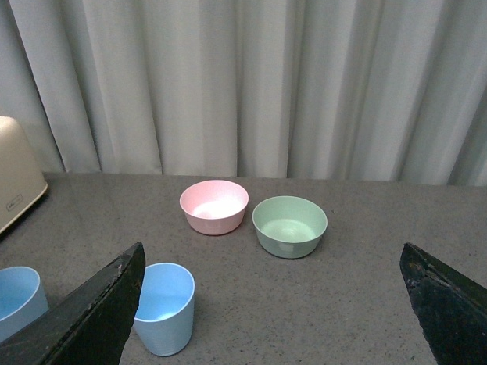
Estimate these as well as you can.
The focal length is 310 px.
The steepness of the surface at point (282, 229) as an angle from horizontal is 10 degrees.
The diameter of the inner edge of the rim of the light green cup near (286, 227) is 114 millimetres.
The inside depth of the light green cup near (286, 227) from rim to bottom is 42 millimetres.
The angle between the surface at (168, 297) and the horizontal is 79 degrees.
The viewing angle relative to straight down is 59 degrees.
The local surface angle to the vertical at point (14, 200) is 0 degrees.
